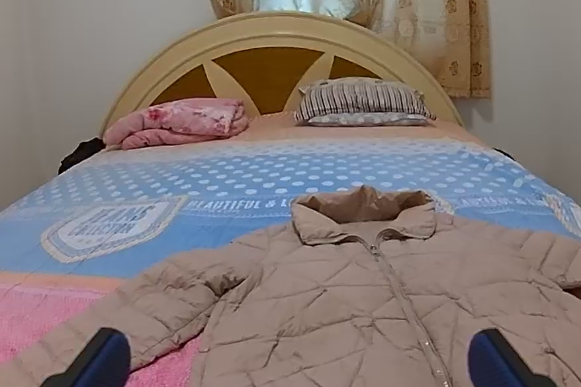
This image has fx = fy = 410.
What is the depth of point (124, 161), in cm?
132.7
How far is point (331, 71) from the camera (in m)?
1.889
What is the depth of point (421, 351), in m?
0.386
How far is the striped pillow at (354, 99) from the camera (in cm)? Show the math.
Real size ≈ 53.5 cm
Edges: (301, 101), (422, 97)
Apparent size = √((422 − 301)² + (101 − 97)²) = 121 px
Depth = focal length × real size ÷ apparent size = 410 × 53.5 ÷ 121 = 181.3 cm
